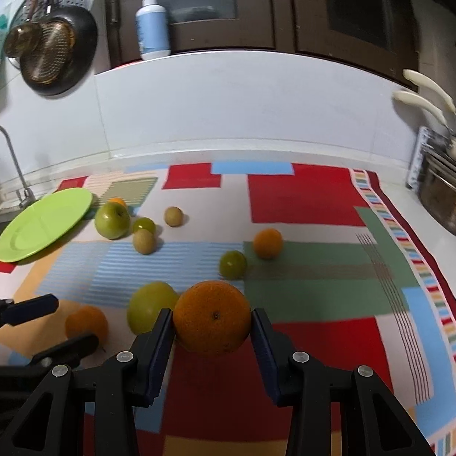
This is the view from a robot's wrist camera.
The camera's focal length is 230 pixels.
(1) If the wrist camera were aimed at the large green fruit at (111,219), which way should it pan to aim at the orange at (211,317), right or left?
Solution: Right
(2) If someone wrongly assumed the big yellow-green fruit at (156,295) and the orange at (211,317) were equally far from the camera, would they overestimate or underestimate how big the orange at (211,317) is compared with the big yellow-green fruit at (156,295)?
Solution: Overestimate
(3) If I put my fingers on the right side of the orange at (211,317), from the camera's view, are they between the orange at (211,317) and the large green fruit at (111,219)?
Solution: No
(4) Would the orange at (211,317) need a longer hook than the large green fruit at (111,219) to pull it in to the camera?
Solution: No
